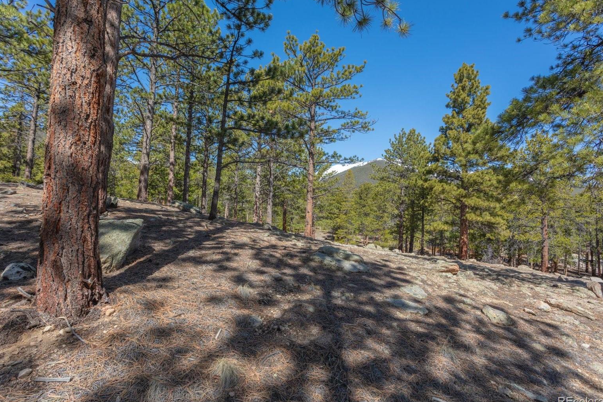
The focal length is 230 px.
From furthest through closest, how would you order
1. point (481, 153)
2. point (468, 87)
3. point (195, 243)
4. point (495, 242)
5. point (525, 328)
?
point (495, 242), point (468, 87), point (481, 153), point (195, 243), point (525, 328)

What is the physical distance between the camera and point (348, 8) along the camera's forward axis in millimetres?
3705

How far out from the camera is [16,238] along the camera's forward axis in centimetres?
361

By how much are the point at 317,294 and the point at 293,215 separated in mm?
22551

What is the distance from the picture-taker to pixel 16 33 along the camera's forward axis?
17.6ft

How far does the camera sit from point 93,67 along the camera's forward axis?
224 centimetres

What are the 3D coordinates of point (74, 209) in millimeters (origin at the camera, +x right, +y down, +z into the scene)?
(-2062, 74, 2179)

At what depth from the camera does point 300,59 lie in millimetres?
10373

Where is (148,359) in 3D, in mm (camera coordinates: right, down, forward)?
(-1200, 1251, 1886)

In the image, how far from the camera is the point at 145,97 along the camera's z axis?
31.4 feet

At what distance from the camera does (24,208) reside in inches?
204

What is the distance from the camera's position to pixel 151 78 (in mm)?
9848

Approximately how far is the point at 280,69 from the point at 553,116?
635 centimetres

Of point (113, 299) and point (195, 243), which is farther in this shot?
point (195, 243)

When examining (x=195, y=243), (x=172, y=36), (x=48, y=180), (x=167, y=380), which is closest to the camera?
(x=167, y=380)

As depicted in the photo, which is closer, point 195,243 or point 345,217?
point 195,243

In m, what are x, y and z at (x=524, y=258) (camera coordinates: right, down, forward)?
(29.50, 7.62, 30.24)

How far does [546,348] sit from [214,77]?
949cm

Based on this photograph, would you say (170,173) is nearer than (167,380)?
No

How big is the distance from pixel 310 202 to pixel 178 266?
26.7ft

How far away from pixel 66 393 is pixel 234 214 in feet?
69.2

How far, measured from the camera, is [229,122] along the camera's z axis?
39.1 feet

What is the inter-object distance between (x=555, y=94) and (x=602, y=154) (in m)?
1.48
